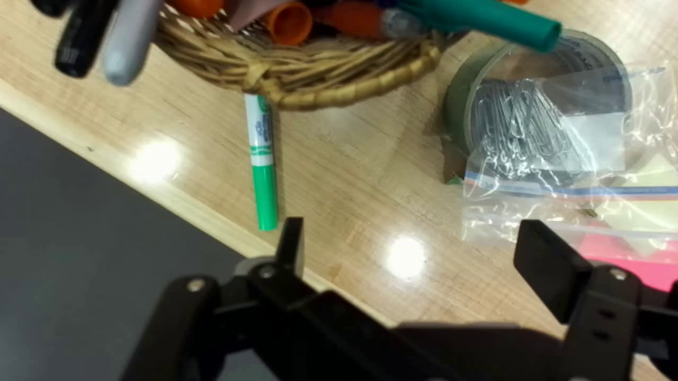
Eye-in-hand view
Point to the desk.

(365, 185)

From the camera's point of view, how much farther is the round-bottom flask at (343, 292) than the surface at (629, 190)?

I can't find the round-bottom flask in this picture.

